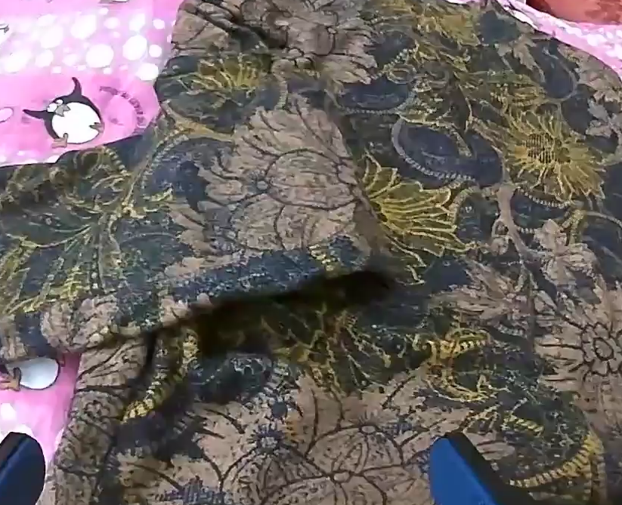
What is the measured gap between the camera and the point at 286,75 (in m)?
0.24

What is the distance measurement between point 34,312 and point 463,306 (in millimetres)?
174

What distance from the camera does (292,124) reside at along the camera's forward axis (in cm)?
20.9

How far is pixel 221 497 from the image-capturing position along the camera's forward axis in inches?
5.16

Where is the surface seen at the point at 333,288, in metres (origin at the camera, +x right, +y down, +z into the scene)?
(0.009, 0.014, 0.177)

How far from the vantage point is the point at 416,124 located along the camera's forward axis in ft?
0.86

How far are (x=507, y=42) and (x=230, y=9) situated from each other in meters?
0.21

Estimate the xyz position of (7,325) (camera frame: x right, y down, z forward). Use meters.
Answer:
(-0.116, 0.026, 0.149)

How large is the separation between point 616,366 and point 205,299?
19.7 centimetres

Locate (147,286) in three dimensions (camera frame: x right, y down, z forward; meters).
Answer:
(-0.057, 0.012, 0.157)

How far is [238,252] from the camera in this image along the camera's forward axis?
0.16 meters

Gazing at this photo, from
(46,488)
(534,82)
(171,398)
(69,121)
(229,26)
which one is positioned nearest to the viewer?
(46,488)

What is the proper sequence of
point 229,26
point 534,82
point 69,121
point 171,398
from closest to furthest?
point 171,398 → point 69,121 → point 229,26 → point 534,82

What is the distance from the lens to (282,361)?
6.40 inches

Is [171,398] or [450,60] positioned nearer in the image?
[171,398]

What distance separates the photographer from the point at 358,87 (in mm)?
281

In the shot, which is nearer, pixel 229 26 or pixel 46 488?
pixel 46 488

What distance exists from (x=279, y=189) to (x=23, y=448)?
134 millimetres

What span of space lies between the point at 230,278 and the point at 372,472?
8.2 centimetres

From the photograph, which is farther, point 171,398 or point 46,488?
point 171,398

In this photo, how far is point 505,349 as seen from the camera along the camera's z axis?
0.18m

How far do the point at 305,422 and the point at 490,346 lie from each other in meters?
0.08

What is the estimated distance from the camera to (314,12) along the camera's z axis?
0.989 feet
